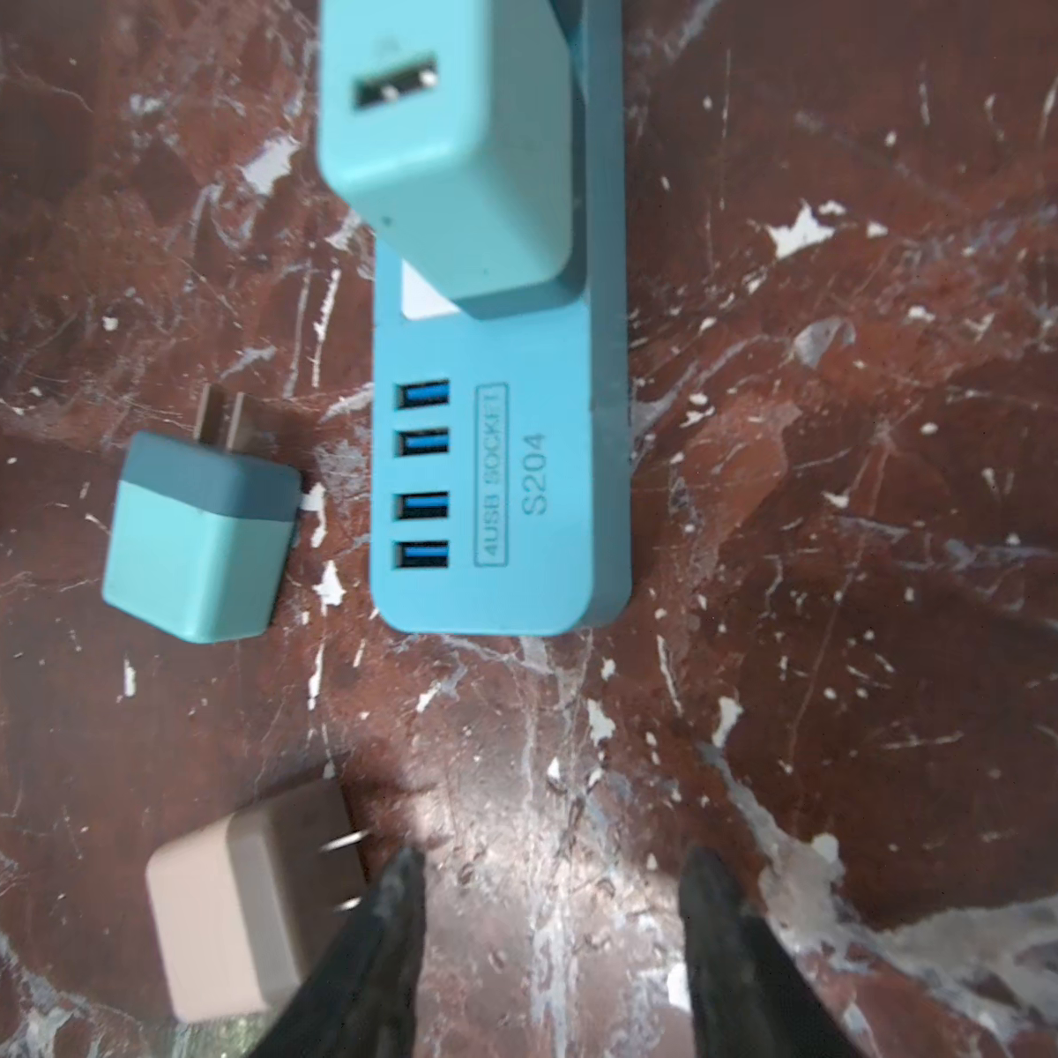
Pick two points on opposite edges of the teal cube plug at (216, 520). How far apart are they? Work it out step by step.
Actual size ≈ 4.6 cm
Opposite edges: (117, 497), (291, 538)
Apparent size = √((291 - 117)² + (538 - 497)²) = 179 px
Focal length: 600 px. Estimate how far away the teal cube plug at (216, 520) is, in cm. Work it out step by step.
Depth = focal length × actual size / apparent size = 600 × 4.6 / 179 = 15.4 cm
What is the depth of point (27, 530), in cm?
21.5
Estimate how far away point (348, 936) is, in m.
0.074
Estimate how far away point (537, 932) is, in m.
0.141
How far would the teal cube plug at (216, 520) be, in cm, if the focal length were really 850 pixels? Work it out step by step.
Depth = focal length × actual size / apparent size = 850 × 4.6 / 179 = 21.8 cm
